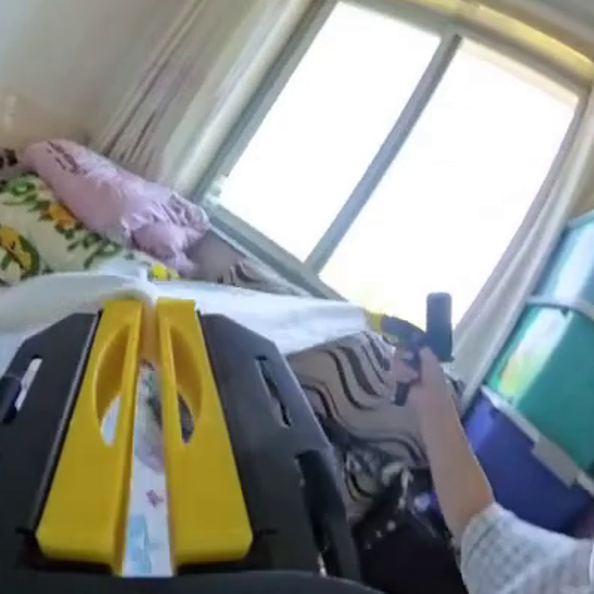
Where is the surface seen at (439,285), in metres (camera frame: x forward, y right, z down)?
(1.881, 0.643, -0.050)

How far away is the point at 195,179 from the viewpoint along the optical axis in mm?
2166

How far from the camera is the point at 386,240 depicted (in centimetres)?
203.2

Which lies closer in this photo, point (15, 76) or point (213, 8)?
point (15, 76)

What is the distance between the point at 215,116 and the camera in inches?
80.56

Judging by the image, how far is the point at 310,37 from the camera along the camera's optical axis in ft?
7.16

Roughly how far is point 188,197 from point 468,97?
1539 millimetres

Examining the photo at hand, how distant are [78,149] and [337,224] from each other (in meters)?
1.30

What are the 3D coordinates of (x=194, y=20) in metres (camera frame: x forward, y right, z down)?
(2.011, -0.468, -1.557)

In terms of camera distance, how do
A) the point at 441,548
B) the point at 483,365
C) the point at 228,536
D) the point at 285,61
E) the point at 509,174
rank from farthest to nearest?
the point at 285,61 > the point at 509,174 > the point at 483,365 > the point at 441,548 > the point at 228,536

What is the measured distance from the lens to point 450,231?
75.69 inches

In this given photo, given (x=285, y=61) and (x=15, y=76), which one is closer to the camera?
(x=15, y=76)

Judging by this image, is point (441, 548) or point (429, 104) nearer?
point (441, 548)

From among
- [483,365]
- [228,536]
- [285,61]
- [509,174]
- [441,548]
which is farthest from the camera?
[285,61]

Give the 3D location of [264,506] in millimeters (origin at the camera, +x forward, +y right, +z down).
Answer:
(69, -4, 36)

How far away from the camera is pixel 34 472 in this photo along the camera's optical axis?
60 millimetres

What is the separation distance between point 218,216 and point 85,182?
0.77 m

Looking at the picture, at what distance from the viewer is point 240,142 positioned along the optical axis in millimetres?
2216

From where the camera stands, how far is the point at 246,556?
6.2 centimetres

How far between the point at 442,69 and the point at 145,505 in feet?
7.45

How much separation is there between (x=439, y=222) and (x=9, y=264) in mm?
1864

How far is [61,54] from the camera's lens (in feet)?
5.90

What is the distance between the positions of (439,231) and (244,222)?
38.21 inches
